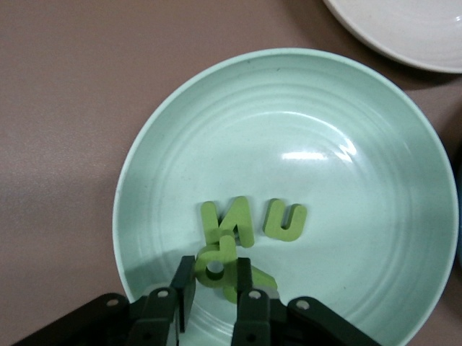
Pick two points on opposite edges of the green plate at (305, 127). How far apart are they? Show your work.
True size ≈ 14.0 cm
Opposite edges: (275, 279), (316, 50)
Size in the image = sqrt((316 - 275)^2 + (279 - 50)^2) = 233 px
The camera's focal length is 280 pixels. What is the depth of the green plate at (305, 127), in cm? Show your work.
Depth = focal length * true size / size in the image = 280 * 14.0 / 233 = 16.8 cm
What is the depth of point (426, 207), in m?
0.17
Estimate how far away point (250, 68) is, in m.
0.16
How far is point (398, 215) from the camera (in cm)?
18.1
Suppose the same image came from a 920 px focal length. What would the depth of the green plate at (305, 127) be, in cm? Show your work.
Depth = focal length * true size / size in the image = 920 * 14.0 / 233 = 55.3 cm
